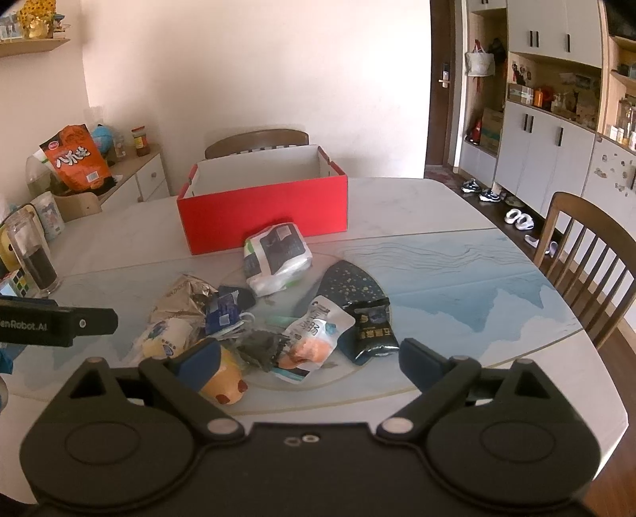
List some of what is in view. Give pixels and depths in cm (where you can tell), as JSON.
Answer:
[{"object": "torn gold wrapper", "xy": [179, 302], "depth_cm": 35.0}, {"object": "clear pouch", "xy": [314, 338]}, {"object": "orange bun", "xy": [225, 378], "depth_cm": 25.6}, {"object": "blue packet", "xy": [225, 310], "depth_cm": 34.9}, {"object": "bread pack", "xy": [163, 338], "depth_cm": 28.6}, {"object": "black packet", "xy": [372, 326], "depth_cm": 31.6}]

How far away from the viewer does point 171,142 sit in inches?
46.55

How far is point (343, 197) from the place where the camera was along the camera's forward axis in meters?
0.48

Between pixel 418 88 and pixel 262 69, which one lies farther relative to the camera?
pixel 418 88

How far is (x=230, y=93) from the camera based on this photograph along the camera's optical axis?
1.09 meters

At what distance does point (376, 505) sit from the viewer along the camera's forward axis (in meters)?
0.04

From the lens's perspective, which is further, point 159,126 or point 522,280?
point 159,126

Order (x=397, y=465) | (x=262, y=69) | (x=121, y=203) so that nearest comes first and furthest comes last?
(x=397, y=465) < (x=121, y=203) < (x=262, y=69)

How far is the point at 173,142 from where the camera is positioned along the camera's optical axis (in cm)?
118.3

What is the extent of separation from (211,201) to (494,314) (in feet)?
1.49

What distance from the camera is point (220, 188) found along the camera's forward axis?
0.63 m

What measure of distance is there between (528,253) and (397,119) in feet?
4.56

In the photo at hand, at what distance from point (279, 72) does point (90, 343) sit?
3.997ft

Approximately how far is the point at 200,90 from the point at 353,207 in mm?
981

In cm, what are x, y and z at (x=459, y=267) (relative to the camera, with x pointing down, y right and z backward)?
(-0.8, 24.2, -43.9)

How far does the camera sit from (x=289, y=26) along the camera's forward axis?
929 millimetres

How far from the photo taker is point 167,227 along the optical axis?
58.9 cm

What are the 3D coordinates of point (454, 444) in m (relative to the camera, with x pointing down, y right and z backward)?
(0.035, 0.029, -0.047)
